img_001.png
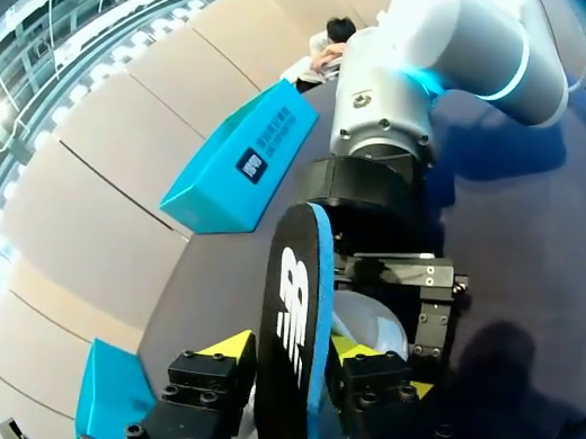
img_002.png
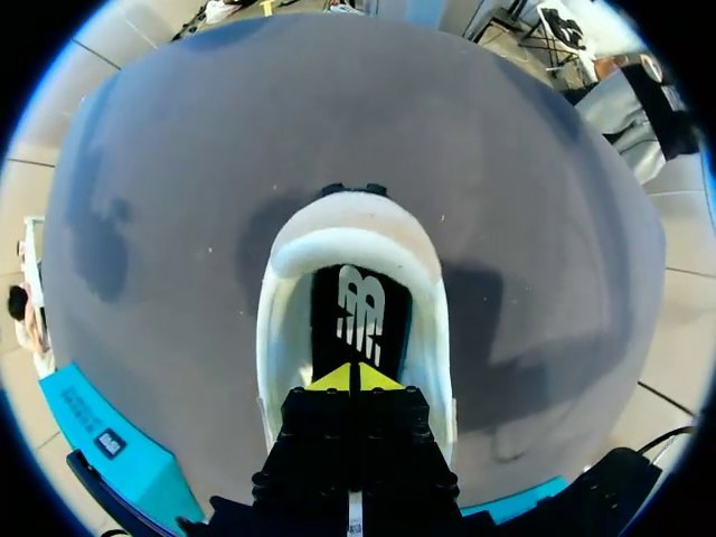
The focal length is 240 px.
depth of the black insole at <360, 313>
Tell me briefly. Maybe 13.0 centimeters.
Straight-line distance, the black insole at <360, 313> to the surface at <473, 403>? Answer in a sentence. It's about 16.5 centimeters.
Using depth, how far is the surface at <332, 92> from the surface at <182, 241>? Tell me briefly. Best guess: 18.9 centimeters.
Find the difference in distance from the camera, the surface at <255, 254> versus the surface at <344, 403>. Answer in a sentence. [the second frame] It's 9.9 centimeters farther away.
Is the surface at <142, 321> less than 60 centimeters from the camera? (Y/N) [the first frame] N
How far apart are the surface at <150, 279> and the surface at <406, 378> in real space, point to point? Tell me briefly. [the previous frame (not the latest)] Somewhere around 186.2 centimeters.
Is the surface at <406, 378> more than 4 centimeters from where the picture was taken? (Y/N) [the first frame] Y
